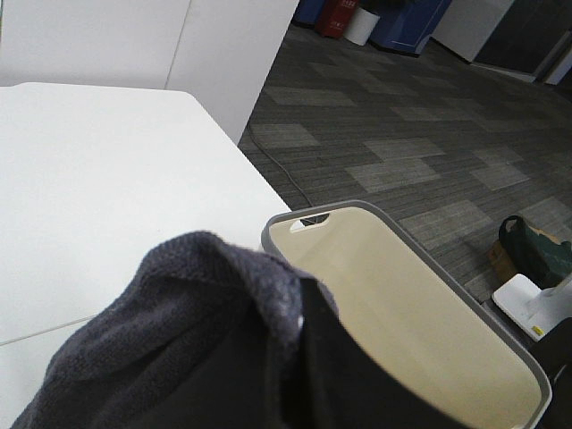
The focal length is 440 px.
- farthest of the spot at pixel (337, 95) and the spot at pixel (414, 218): The spot at pixel (337, 95)
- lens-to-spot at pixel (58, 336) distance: 0.56 m
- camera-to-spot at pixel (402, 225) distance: 2.73 m
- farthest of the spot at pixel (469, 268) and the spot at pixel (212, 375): The spot at pixel (469, 268)
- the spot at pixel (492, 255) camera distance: 2.85 m
